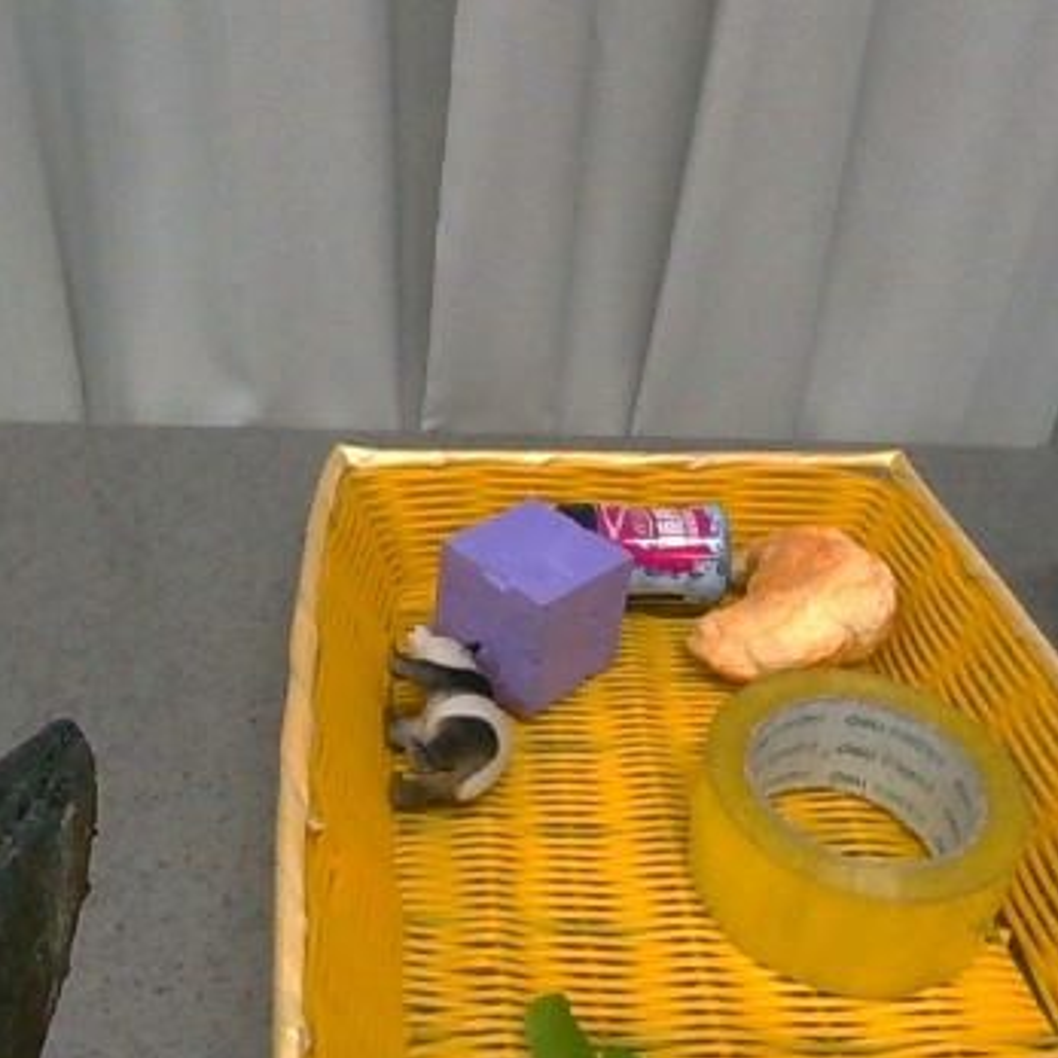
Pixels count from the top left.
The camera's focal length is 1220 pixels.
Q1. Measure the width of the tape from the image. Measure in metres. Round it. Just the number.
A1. 0.10

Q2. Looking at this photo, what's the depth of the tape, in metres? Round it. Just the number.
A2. 0.38

